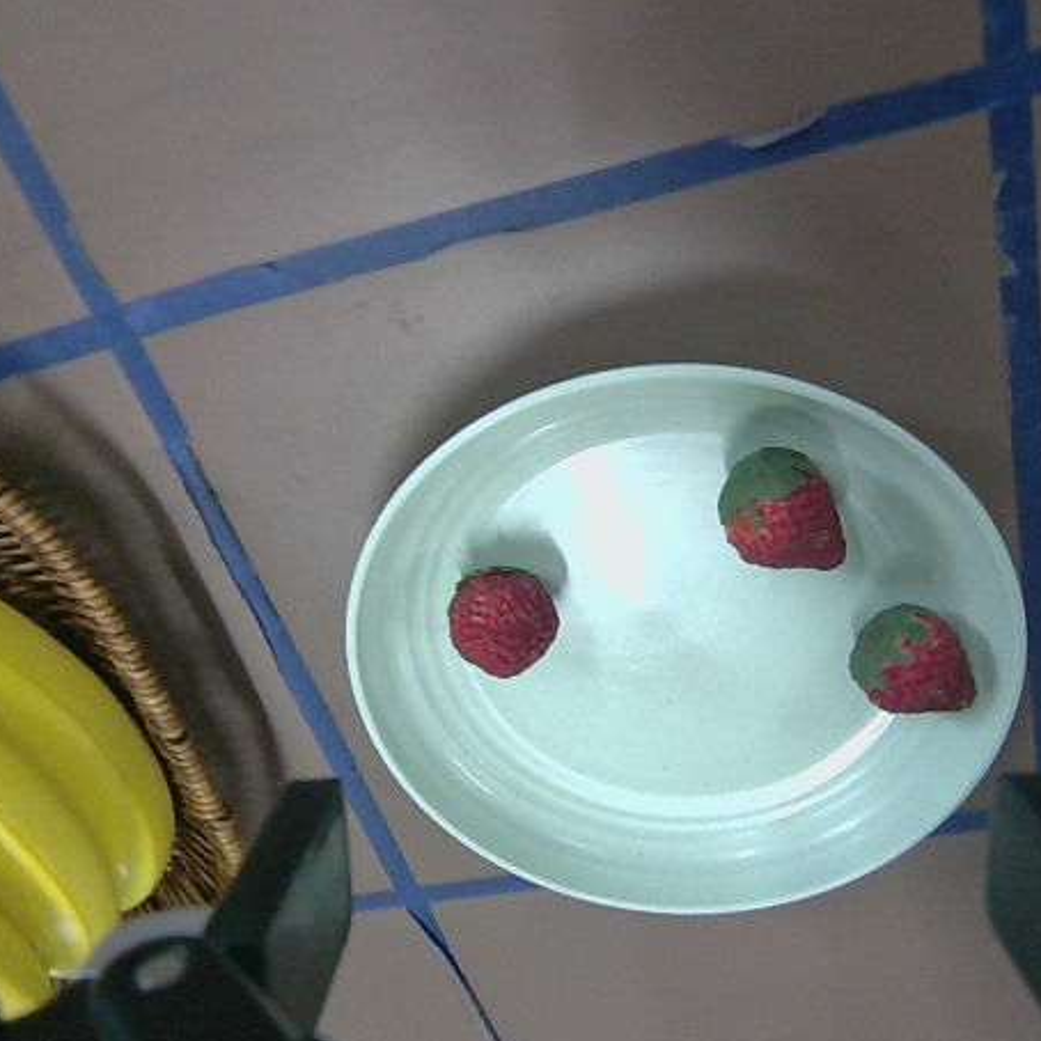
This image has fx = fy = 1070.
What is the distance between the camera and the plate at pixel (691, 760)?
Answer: Maybe 35.4 cm.
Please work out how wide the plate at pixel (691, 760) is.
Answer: 19.2 cm wide.
